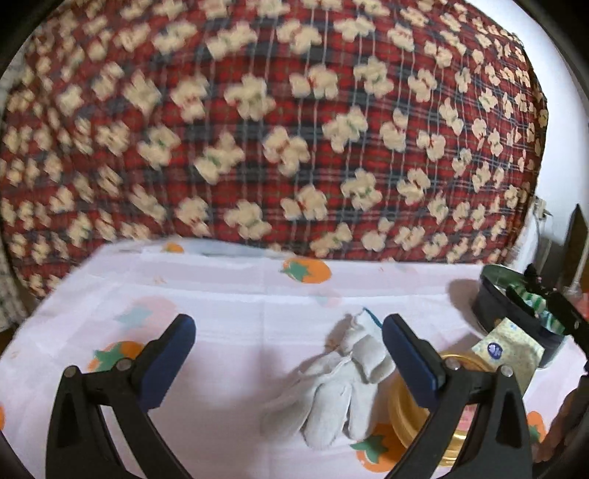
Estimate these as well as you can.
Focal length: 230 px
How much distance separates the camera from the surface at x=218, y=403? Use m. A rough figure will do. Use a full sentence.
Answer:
From the lens, the surface at x=218, y=403 is about 0.15 m away.
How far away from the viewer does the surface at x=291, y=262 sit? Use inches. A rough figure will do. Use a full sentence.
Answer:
The camera sees the surface at x=291, y=262 at a depth of 16 in.
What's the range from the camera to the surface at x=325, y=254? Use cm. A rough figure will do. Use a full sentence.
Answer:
From where the picture was taken, the surface at x=325, y=254 is about 43 cm away.
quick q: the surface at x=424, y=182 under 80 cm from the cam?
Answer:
yes
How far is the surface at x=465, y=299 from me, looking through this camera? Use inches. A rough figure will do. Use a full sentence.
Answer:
The camera sees the surface at x=465, y=299 at a depth of 13 in.
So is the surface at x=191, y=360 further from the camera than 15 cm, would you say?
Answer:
yes
